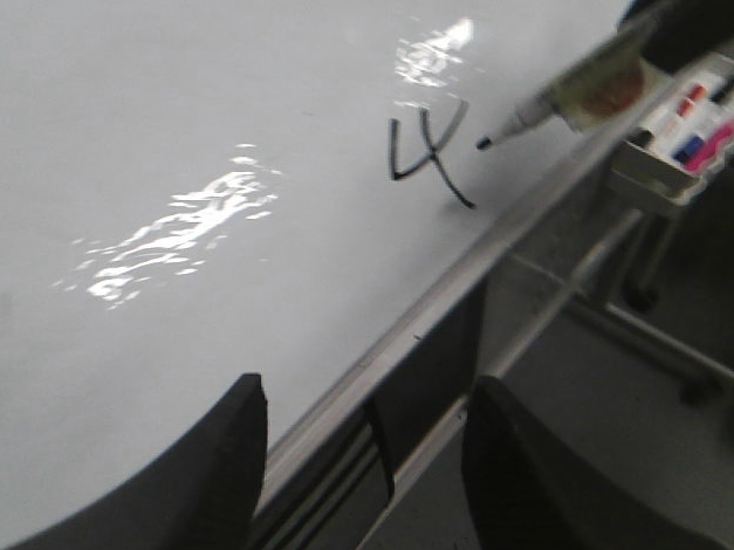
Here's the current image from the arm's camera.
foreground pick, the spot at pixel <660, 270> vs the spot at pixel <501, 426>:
the spot at pixel <501, 426>
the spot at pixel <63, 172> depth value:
9.1 inches
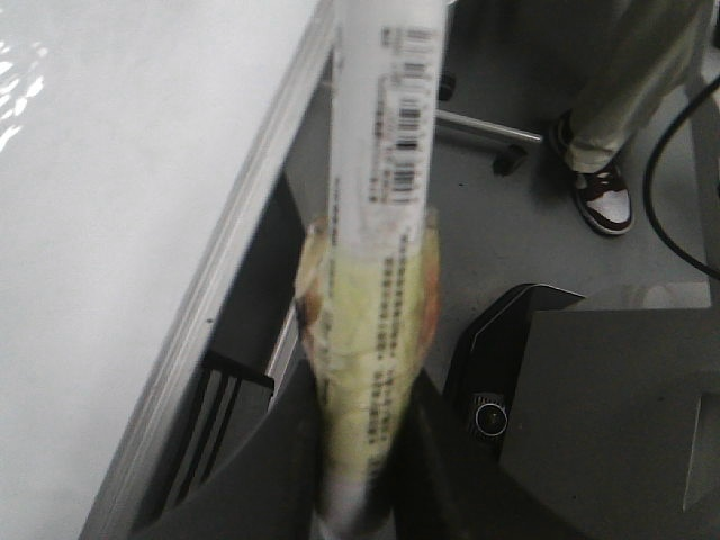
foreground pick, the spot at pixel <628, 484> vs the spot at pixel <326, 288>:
the spot at pixel <326, 288>
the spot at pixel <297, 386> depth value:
3.9 inches
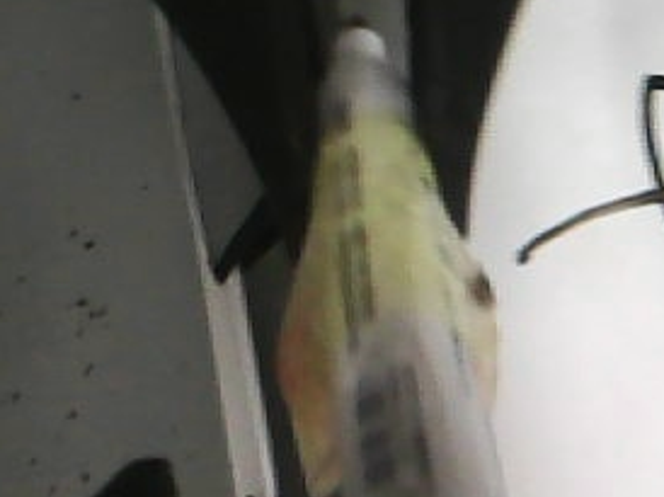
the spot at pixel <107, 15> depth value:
48.1 inches
